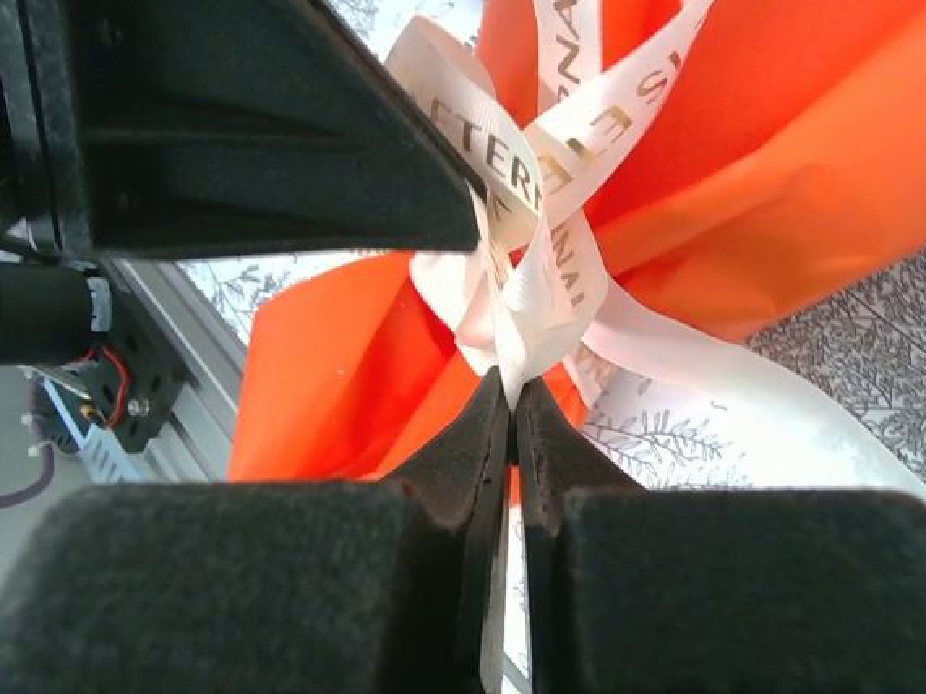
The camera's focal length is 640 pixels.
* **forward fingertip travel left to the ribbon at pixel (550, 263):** 16 mm
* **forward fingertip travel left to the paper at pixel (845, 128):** 43 mm
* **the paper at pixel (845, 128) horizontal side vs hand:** Right
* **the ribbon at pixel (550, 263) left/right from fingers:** 8 mm to the right
